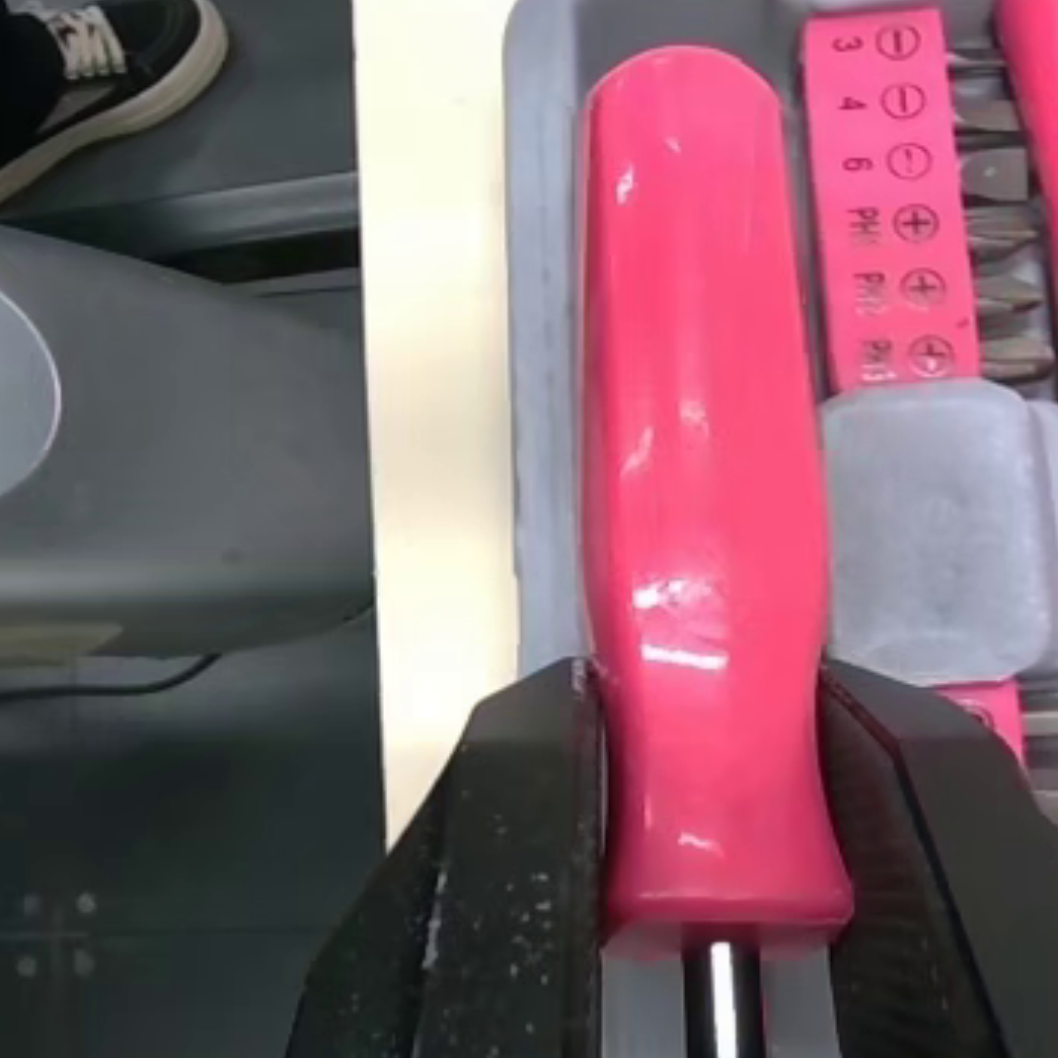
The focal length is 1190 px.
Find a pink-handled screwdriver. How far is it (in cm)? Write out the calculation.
Location: (706, 573)
Endpoints: (604, 693), (816, 679)
Apparent span = √((816 − 604)² + (693 − 679)²) = 212 px
Actual span ≈ 1.6 cm
Depth = focal length × actual span ÷ apparent span = 1190 × 1.6 ÷ 212 = 9.0 cm
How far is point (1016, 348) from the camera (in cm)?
12.9
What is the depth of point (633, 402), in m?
0.099
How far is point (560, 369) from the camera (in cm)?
13.0
